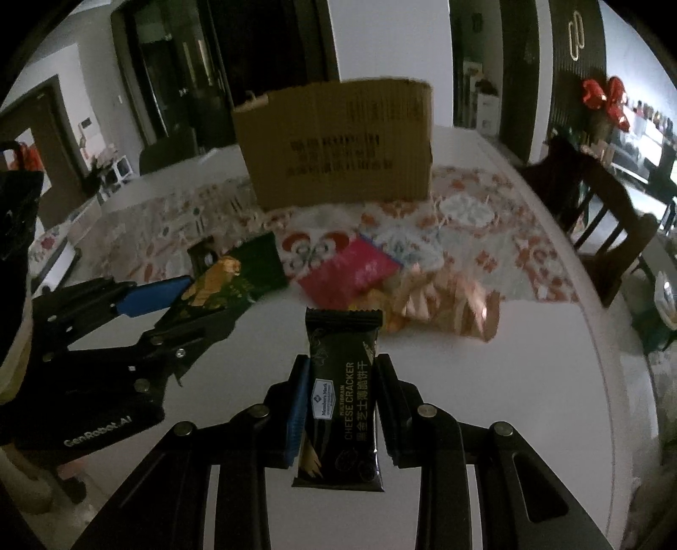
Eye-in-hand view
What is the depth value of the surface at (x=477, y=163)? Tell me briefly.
About 15.1 in.
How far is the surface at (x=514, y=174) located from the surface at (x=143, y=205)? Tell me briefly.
My estimate is 32.7 in.
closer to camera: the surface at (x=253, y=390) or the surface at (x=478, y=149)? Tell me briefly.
The surface at (x=253, y=390) is closer to the camera.
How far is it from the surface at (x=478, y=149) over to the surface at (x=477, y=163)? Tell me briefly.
3.6 in or so.
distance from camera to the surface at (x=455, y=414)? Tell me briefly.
Somewhere near 5.8 in.
